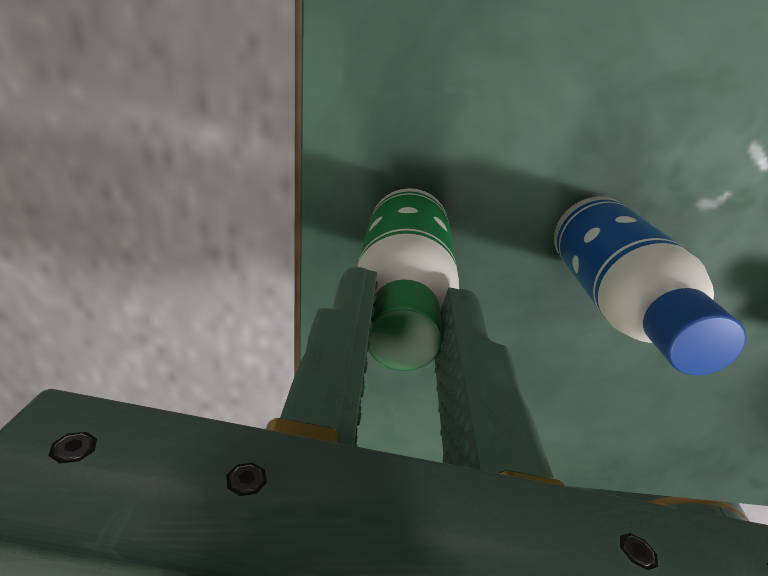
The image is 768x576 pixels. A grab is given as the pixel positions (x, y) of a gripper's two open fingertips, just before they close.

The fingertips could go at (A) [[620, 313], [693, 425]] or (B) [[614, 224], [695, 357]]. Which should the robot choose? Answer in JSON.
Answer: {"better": "B", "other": "finger_hits_object"}

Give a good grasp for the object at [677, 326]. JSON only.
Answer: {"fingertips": [[601, 368], [732, 216]]}

